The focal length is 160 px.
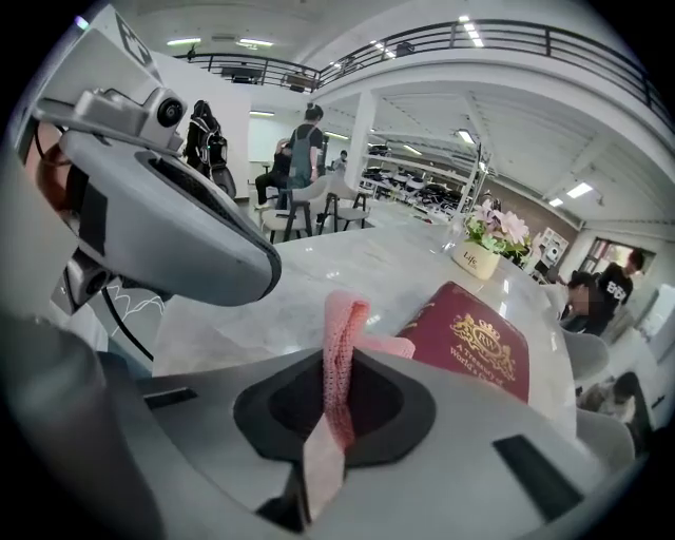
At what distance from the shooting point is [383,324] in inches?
7.63

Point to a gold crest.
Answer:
(487, 341)

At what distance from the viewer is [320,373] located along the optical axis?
0.08 meters

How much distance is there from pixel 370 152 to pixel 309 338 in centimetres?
345.9

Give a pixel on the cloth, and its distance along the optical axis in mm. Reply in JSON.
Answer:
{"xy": [343, 328], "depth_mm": 89}

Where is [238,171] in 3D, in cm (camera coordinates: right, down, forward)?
(-195.0, -187.3, 247.3)

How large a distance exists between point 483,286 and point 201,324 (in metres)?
0.55

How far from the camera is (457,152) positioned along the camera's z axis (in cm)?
180.7

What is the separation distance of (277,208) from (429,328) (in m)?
1.59

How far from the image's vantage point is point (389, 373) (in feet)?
0.21

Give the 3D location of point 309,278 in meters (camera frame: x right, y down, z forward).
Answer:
(-0.047, 0.016, 0.239)

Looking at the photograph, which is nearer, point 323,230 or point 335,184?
point 335,184

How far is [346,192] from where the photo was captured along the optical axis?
5.705 feet

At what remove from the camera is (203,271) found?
1.57 inches

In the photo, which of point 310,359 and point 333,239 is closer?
point 310,359

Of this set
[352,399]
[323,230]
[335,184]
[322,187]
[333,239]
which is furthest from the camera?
[323,230]

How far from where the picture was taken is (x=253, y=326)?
15.8 cm

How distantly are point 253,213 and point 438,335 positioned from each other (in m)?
2.93

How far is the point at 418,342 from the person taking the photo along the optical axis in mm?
128
